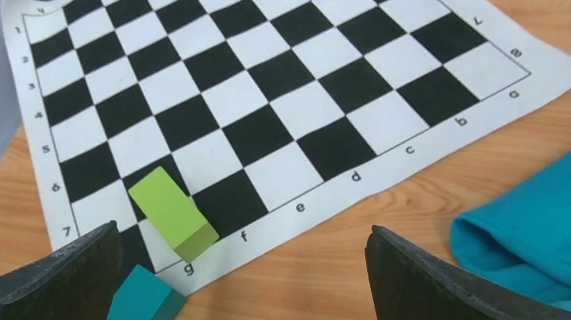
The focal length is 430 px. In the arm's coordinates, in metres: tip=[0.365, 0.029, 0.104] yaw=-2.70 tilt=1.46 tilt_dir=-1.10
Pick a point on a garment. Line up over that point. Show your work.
Garment: pixel (559, 240)
Spot straight below the gripper: (279, 308)
Offset right in the image ≈ 0.132 m
Offset up in the image ≈ 0.018 m
Image right, in the arm's axes = (cos(yaw), sin(yaw)) = (cos(-2.70), sin(-2.70)) = (-0.904, -0.427)
Image up, in the arm's axes = (-sin(yaw), cos(yaw)) = (0.427, -0.904)
Move = offset right × image right + offset up × image up = 0.132 × (-0.904, -0.427) + 0.018 × (0.427, -0.904) = (-0.112, -0.073) m
New position = tip + move = (0.365, 0.029) + (-0.112, -0.073) = (0.253, -0.044) m
Length of the move = √((-0.112)² + (-0.073)²) = 0.134 m
Lined up to begin with (within 0.02 m)? 0.134 ≥ 0.02, so no
